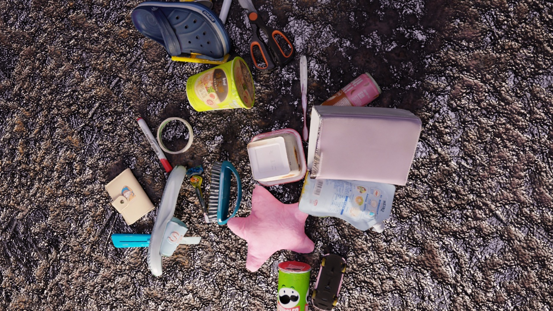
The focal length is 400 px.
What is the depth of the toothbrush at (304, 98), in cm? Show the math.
Edge pixels: (302, 55), (306, 141)
True span across the line of sight ≈ 18.7 cm
Span in the image = √((306 − 302)² + (141 − 55)²) = 86 px
Depth = focal length × true span / span in the image = 400 × 18.7 / 86 = 87.0 cm
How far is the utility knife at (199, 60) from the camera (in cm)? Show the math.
Edge pixels: (171, 58), (228, 59)
True span across the line of sight ≈ 13.1 cm
Span in the image = √((228 − 171)² + (59 − 58)²) = 57 px
Depth = focal length × true span / span in the image = 400 × 13.1 / 57 = 91.9 cm
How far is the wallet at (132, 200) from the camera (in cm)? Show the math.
Edge pixels: (115, 177), (141, 217)
True span across the line of sight ≈ 11.4 cm
Span in the image = √((141 − 115)² + (217 − 177)²) = 48 px
Depth = focal length × true span / span in the image = 400 × 11.4 / 48 = 95.0 cm
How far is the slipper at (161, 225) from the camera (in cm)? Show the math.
Edge pixels: (177, 165), (151, 273)
True span across the line of sight ≈ 24.9 cm
Span in the image = √((177 − 151)² + (273 − 165)²) = 111 px
Depth = focal length × true span / span in the image = 400 × 24.9 / 111 = 89.7 cm
